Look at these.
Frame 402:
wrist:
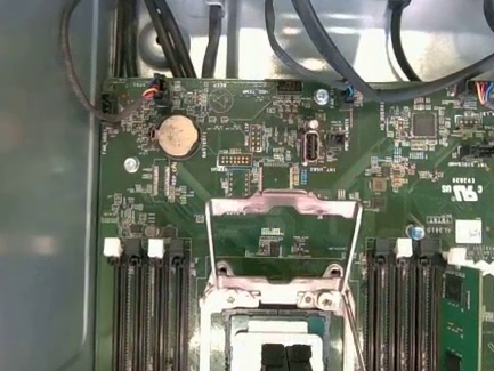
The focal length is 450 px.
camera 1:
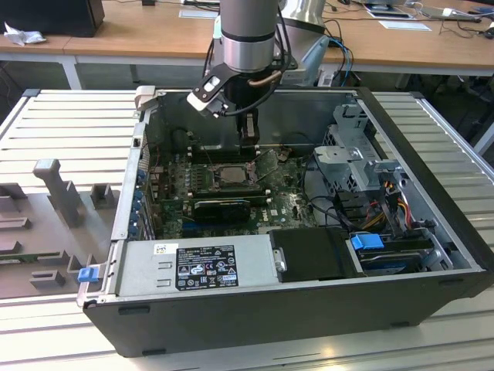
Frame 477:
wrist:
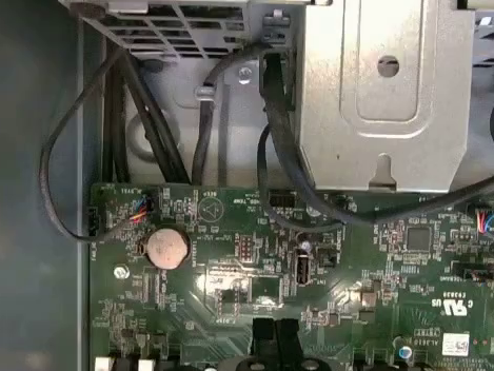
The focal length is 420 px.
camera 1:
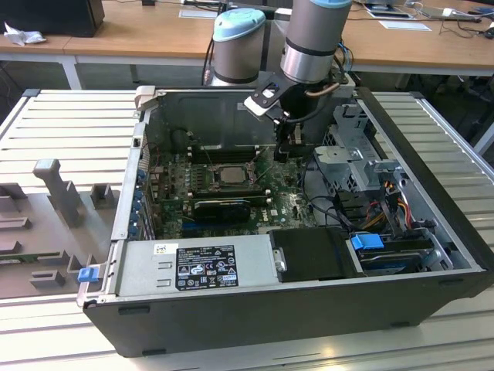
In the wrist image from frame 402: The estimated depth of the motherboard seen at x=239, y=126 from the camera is 22.8 cm.
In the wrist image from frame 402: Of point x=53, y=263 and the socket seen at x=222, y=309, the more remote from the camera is the socket seen at x=222, y=309.
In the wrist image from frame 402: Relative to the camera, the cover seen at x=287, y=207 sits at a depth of 22.4 cm.
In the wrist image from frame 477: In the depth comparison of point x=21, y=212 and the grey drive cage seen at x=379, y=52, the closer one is the grey drive cage seen at x=379, y=52.
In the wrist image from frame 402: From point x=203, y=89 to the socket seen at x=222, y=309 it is 10.9 cm.
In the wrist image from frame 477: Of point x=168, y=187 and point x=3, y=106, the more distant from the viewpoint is point x=168, y=187.
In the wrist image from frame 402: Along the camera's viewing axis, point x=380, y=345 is 21.8 cm out.
